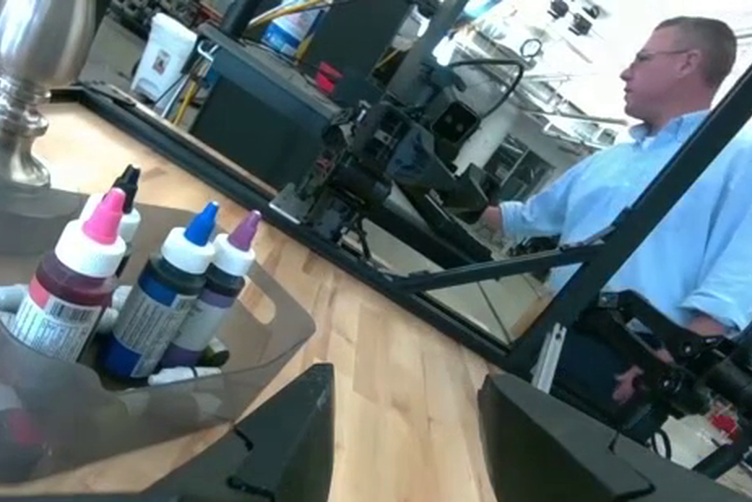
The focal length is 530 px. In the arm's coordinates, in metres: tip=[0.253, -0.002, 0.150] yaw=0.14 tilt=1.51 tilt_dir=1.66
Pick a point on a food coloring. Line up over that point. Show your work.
Food coloring: at (148, 301)
Where the gripper would land: below the picture
Error right in the picture ≈ -0.072 m
Error up in the picture ≈ 0.143 m
Picture right, in the arm's axes = (cos(yaw), sin(yaw)) = (cos(0.14), sin(0.14)) = (0.990, 0.140)
Picture up, in the arm's axes = (-sin(yaw), cos(yaw)) = (-0.140, 0.990)
Move = error right × picture right + error up × picture up = -0.072 × (0.990, 0.140) + 0.143 × (-0.140, 0.990) = (-0.091, 0.131) m
Goal = tip + move = (0.253, -0.002) + (-0.091, 0.131) = (0.162, 0.129) m
Distance to move = √((-0.091)² + 0.131²) = 0.160 m
Lined up before moving (within 0.02 m)? 0.160 ≥ 0.02, so no
